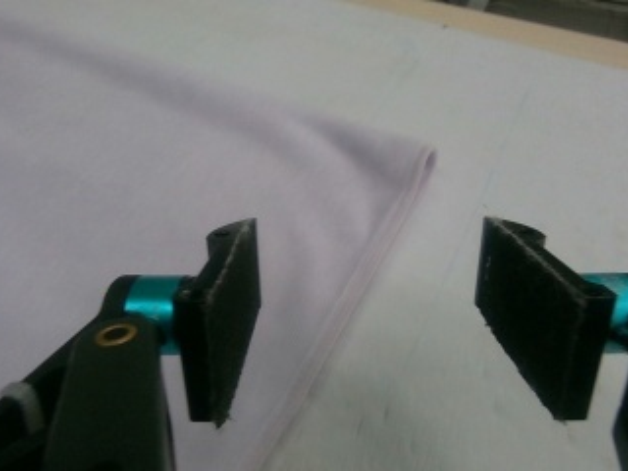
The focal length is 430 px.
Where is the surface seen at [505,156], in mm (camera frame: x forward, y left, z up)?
(218, -99, 41)

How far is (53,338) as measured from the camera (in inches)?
6.69

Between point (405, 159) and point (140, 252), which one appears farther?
point (405, 159)

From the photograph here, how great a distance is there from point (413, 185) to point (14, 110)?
0.792 feet

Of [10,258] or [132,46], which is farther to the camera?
[132,46]

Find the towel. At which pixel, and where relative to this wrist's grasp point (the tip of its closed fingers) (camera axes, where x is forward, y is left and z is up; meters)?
(106, 148), offset (0.124, 0.125, 0.054)

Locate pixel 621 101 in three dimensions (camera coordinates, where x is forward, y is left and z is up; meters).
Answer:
(0.241, -0.178, 0.078)

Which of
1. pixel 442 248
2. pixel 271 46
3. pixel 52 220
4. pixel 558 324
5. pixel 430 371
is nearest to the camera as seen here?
pixel 558 324

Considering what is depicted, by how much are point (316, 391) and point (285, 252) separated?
62mm

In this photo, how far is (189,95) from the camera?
10.31 inches

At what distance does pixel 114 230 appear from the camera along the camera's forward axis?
0.20m

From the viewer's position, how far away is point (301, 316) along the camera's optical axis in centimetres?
17.0

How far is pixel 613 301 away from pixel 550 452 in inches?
3.71

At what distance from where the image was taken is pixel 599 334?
0.07 metres

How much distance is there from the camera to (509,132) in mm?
229

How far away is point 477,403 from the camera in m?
0.15

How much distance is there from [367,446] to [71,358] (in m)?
0.11

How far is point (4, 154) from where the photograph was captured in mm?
238
